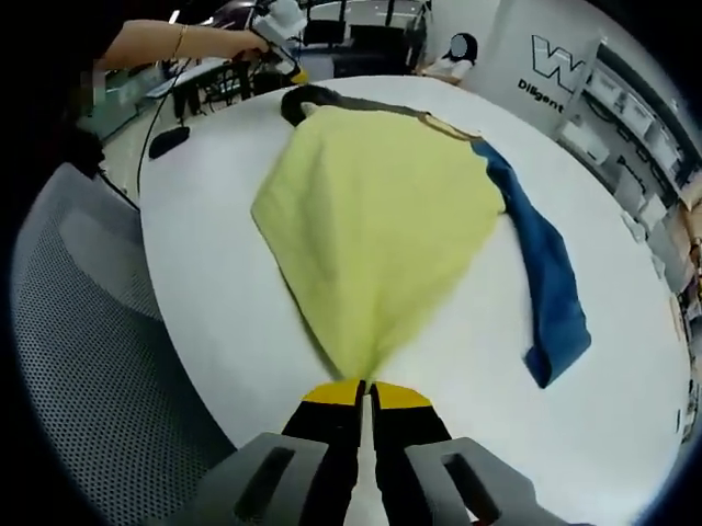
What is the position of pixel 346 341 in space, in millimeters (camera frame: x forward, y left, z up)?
(135, 11, -40)

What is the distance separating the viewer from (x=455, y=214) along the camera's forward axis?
217mm

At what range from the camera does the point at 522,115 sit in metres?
1.544

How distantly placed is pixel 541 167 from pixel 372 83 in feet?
1.711

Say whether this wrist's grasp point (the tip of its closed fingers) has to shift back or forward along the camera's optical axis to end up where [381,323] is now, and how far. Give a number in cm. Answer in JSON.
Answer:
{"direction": "forward", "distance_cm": 2.5}

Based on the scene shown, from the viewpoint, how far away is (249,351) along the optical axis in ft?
0.443

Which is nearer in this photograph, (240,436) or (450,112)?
(240,436)

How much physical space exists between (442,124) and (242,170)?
14.10 inches

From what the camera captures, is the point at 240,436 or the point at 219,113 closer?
the point at 240,436

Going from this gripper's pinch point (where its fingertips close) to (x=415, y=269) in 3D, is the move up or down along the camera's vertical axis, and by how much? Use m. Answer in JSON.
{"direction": "up", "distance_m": 0.060}

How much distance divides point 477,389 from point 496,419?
30mm

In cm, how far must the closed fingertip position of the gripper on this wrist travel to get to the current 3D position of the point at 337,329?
3.7

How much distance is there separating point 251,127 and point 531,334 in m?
0.479

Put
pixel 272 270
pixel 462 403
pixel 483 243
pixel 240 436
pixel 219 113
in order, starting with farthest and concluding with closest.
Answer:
pixel 219 113, pixel 483 243, pixel 272 270, pixel 462 403, pixel 240 436

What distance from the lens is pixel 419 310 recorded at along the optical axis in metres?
0.161

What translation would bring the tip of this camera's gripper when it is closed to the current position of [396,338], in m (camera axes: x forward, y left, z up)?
(0.020, -0.010, 0.013)

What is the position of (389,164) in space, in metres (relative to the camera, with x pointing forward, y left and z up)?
(0.251, -0.031, 0.130)

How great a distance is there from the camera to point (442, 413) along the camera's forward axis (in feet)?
0.412

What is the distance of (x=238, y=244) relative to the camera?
178 millimetres

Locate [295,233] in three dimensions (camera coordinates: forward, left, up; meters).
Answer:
(0.184, 0.056, 0.033)

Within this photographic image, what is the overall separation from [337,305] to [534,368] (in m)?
0.170

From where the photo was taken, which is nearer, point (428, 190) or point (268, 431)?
point (268, 431)

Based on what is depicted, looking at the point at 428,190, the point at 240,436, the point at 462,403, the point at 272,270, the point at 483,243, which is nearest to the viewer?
the point at 240,436

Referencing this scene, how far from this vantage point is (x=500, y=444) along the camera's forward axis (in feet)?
0.366

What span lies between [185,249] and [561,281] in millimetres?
385

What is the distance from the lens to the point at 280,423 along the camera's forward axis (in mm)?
113

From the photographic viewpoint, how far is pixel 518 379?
0.455ft
